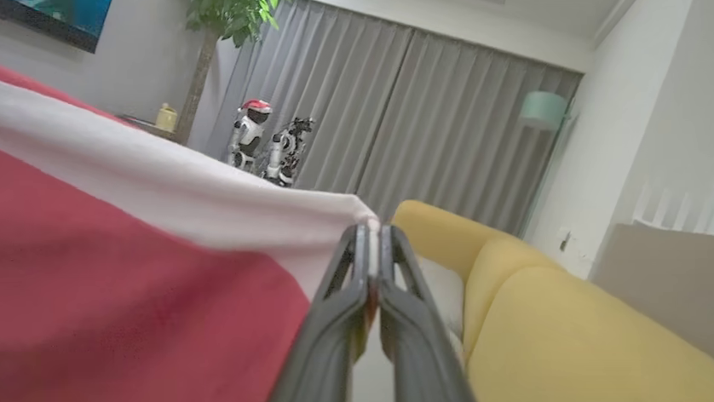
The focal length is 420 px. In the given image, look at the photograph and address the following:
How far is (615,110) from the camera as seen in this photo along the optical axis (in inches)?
77.75

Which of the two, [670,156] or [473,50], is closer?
[670,156]

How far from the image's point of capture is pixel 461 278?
2.52 meters

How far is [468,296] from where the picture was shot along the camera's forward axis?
6.426 ft

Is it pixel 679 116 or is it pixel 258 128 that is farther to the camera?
pixel 258 128

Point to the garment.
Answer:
(37, 303)

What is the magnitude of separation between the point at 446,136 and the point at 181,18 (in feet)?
7.48

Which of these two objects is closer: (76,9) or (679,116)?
(679,116)

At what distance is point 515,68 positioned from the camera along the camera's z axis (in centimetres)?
344.7

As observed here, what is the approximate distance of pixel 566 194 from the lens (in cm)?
233.6

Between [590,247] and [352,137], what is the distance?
2.47 metres

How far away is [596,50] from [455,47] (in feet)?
3.58

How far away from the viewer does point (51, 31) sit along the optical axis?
7.724 ft

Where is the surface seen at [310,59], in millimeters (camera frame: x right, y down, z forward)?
(-424, -1298, 3868)

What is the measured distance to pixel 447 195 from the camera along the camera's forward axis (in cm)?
353.2

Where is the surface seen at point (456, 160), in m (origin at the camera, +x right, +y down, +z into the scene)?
(0.836, -0.340, 3.526)

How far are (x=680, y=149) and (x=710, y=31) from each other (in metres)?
0.44

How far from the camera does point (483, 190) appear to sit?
11.359ft

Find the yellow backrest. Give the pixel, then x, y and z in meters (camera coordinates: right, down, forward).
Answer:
[590, 364], at (0.298, 0.210, 0.525)
